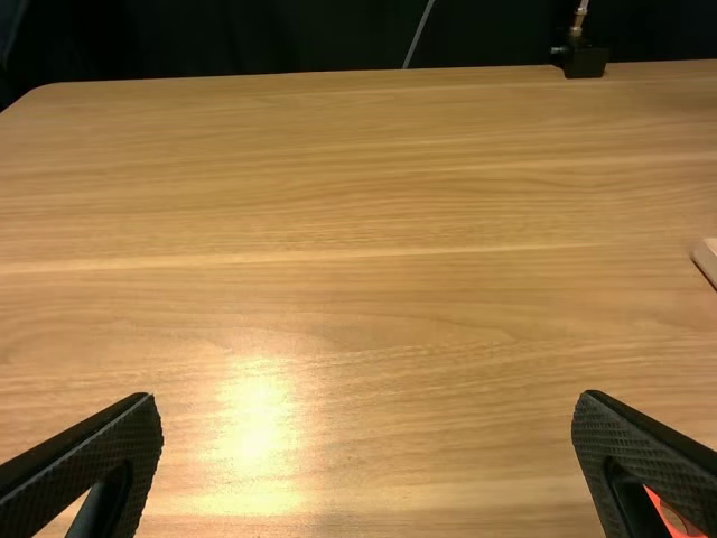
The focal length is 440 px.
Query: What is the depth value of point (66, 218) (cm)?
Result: Somewhere near 35.1cm.
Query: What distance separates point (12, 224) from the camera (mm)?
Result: It's roughly 347mm from the lens.
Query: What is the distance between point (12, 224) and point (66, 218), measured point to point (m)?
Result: Close to 0.041m.
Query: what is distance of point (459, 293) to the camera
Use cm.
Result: About 28.2cm.
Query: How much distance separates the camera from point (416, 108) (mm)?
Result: About 481mm from the camera.
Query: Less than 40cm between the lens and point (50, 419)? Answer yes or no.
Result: yes
